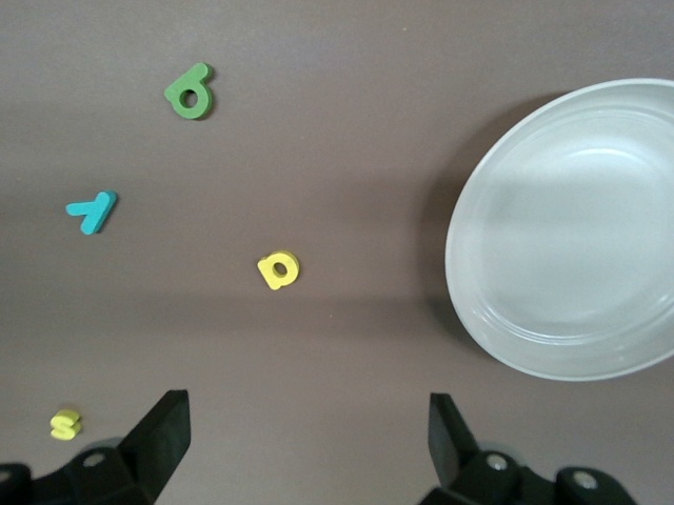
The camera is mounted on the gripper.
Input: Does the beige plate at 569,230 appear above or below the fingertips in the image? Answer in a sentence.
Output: The beige plate at 569,230 appears above the fingertips in the image.
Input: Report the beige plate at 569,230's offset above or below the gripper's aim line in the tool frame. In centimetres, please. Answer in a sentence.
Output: The gripper's vertical error to the beige plate at 569,230, expressed in its own frame, is 6.2 centimetres up.
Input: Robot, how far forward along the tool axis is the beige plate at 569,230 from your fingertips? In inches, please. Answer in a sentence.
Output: Projected onto the approach axis, the distance from the fingertips to the beige plate at 569,230 comes to 4.6 inches.
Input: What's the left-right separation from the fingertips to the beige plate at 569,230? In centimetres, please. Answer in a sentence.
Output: Compared with the fingertips, the beige plate at 569,230 sits off to the side by 16.7 centimetres to the right.
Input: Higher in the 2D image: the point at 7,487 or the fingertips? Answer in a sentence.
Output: In the 2D image, the fingertips appear higher than the point at 7,487.
